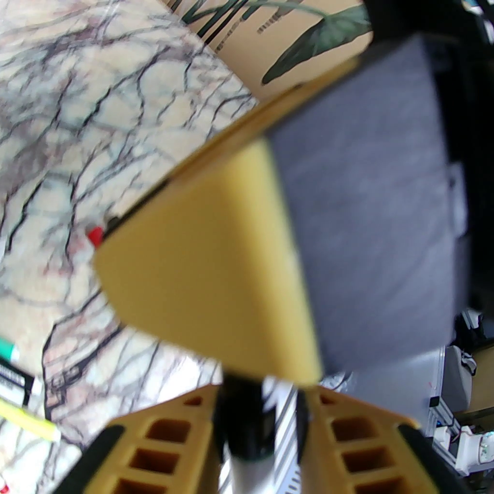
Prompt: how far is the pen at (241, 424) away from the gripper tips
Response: about 1.5 cm

